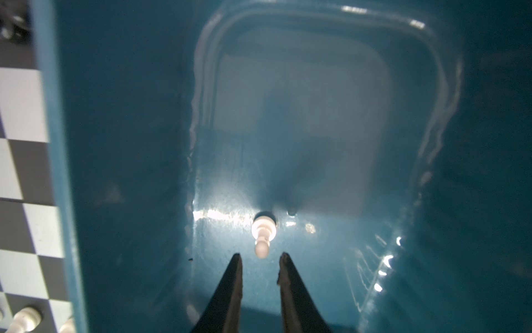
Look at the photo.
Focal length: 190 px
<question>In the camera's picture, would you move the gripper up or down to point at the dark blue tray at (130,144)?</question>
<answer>up</answer>
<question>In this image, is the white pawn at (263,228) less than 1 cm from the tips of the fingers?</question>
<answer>Nope</answer>
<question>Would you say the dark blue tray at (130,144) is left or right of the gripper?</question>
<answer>left</answer>
